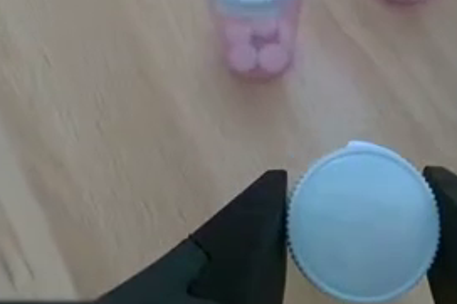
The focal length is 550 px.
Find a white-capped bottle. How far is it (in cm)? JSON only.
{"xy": [362, 222], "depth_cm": 8.6}
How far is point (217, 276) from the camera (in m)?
0.064
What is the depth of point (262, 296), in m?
0.077
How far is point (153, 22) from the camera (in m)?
0.165
